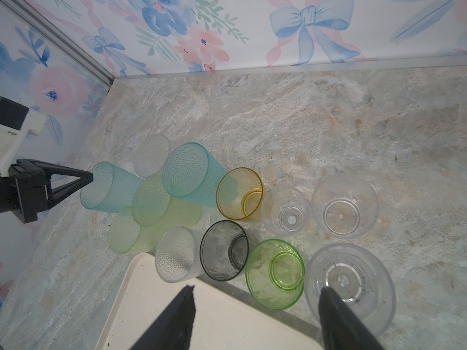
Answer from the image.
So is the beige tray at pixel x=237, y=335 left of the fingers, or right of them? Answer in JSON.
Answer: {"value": "left"}
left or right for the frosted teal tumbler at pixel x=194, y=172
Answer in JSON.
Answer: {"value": "left"}
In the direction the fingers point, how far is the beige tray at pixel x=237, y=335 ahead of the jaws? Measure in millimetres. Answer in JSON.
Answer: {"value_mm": 115}
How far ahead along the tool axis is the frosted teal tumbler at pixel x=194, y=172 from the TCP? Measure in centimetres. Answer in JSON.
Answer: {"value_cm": 20.4}
